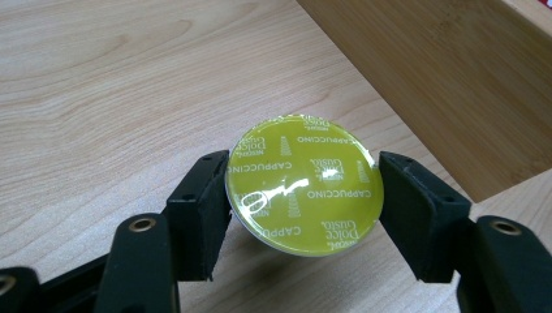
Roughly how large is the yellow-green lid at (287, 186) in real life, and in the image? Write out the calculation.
Actual size ≈ 4.6 cm
Edges: (227, 186), (382, 186)
Size in pixels = 382 - 227 = 155 px
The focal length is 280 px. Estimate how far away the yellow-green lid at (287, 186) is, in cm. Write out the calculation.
Depth = focal length * actual size / size in pixels = 280 * 4.6 / 155 = 8.3 cm
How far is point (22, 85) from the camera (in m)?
0.151
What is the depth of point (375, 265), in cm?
12.5
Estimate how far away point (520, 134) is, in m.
0.112
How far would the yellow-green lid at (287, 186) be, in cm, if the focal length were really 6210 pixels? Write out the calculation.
Depth = focal length * actual size / size in pixels = 6210 * 4.6 / 155 = 184.3 cm
